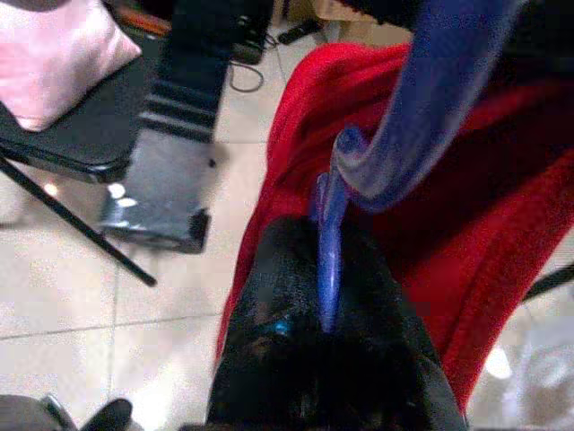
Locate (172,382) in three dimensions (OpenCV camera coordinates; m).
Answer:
(-0.244, 0.364, 0.753)

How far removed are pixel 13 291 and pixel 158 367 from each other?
37.5 cm

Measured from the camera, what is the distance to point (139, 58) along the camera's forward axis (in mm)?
734

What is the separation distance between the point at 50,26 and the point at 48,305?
0.576m

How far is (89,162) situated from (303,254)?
2.039 feet

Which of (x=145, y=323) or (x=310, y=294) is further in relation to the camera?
(x=145, y=323)

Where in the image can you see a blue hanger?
[430,100]

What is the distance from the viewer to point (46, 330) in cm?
76.9

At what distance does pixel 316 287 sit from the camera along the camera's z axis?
0.062m

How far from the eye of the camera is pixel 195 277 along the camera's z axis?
0.877 m

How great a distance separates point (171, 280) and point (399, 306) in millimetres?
872

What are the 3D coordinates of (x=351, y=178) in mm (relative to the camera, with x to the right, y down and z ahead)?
(11, -5, 62)

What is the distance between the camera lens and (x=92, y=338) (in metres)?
0.775

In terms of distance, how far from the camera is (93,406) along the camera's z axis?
71.1 cm

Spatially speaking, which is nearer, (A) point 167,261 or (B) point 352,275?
(B) point 352,275

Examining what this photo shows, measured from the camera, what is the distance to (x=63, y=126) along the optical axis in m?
0.614

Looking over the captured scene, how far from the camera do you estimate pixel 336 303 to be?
60mm
